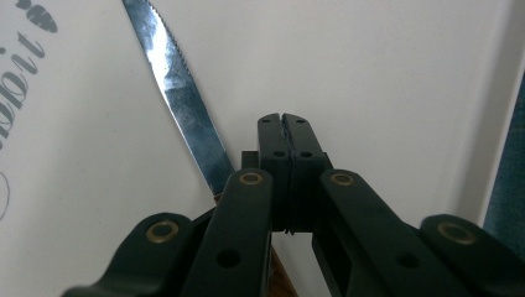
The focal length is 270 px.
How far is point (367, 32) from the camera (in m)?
0.13
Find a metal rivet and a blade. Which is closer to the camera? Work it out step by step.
Metal rivet: at (161, 232), depth: about 6.1 cm
Blade: at (176, 83), depth: about 12.1 cm
Compare the depths: 6.1 < 12.1
Closer to the camera: metal rivet
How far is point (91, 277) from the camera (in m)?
0.11
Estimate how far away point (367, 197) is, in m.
0.07
